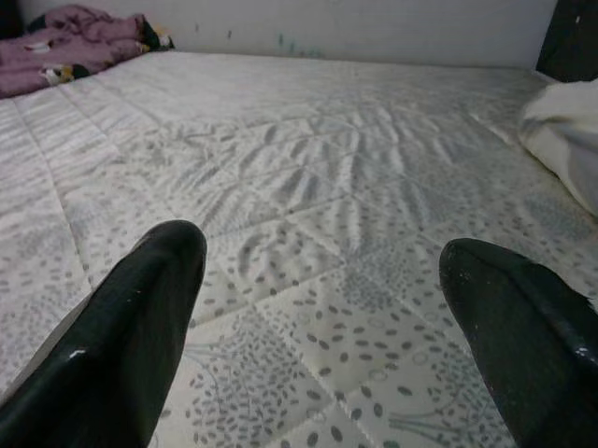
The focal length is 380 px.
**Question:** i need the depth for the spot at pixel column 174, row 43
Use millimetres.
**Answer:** 1381

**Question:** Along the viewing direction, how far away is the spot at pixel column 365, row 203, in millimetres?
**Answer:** 446

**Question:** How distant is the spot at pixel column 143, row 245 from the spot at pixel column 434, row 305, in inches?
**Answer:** 10.7

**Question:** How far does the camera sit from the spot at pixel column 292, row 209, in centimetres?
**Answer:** 42.8

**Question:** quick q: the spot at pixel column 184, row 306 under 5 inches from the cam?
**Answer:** Yes.

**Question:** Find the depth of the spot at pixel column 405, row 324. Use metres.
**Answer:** 0.288

